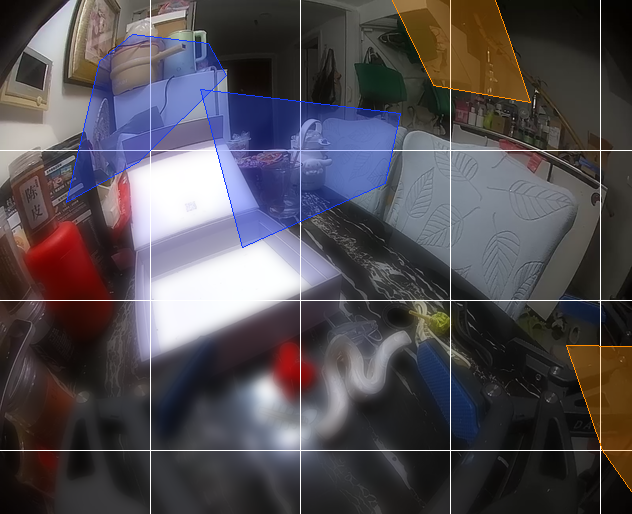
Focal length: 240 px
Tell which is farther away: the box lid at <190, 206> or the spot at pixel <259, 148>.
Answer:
spot at pixel <259, 148>
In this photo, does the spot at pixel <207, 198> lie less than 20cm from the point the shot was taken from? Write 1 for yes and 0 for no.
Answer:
0
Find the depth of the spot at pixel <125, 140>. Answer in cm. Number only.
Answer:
31.6
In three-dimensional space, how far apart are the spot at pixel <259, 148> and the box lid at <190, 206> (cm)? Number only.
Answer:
368.0
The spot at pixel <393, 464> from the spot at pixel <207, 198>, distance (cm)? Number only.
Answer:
44.3
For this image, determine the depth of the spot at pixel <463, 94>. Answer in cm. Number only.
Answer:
137.9
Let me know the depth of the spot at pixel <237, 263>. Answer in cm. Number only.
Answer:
36.7
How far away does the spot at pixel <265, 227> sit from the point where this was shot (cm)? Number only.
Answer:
39.4
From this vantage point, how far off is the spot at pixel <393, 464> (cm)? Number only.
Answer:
14.4
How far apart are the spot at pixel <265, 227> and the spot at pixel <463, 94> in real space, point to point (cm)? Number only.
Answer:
219.9
